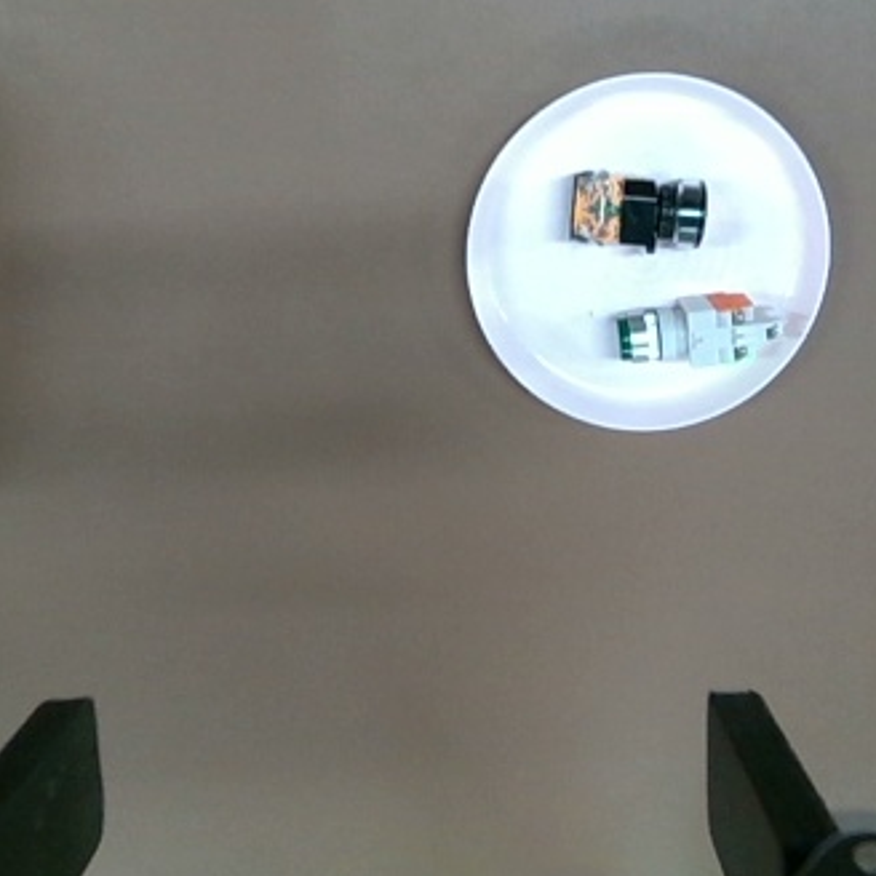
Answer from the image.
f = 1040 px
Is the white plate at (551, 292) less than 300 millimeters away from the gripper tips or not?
Nope

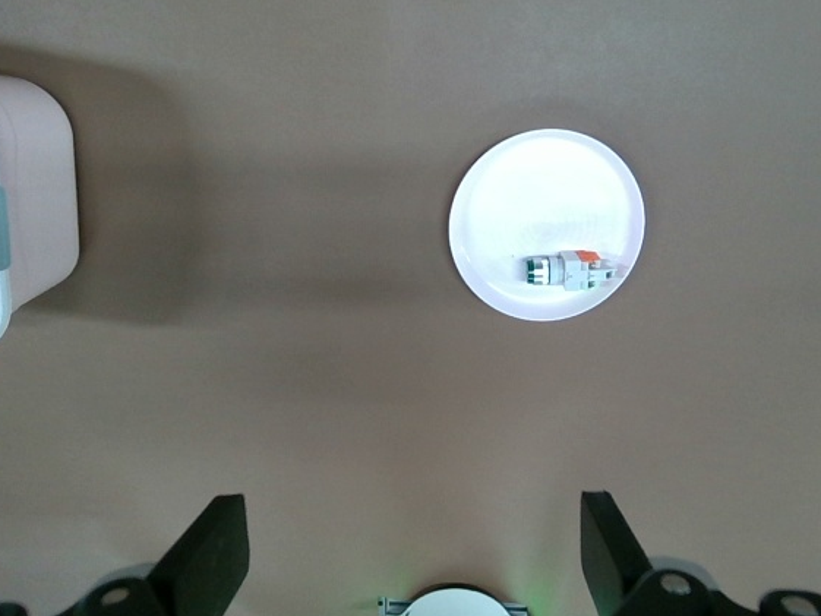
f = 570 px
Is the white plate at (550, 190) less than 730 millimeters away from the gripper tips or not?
Yep

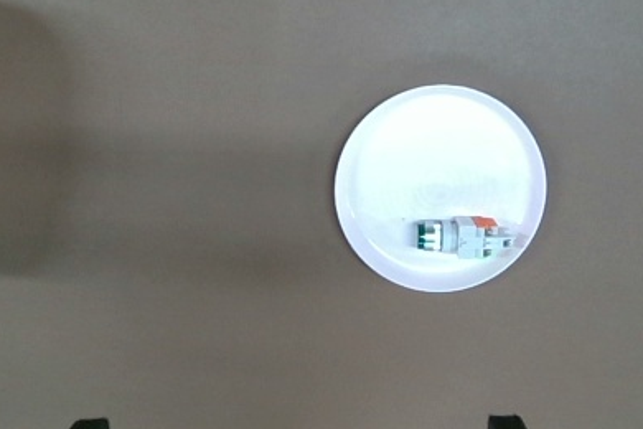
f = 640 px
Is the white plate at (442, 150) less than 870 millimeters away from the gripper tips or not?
Yep

